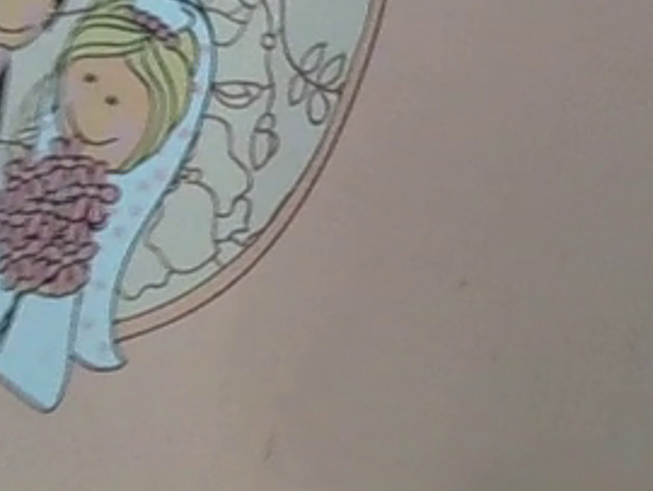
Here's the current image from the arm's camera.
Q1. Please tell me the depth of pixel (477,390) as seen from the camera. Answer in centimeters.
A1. 11.2 cm

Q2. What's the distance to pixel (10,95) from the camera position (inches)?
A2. 6.6 in

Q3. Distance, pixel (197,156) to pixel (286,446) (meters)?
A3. 0.045 m

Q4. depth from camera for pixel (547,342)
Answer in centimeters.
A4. 10.8 cm

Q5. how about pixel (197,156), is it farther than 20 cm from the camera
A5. nope

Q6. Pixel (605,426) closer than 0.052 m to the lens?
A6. nope

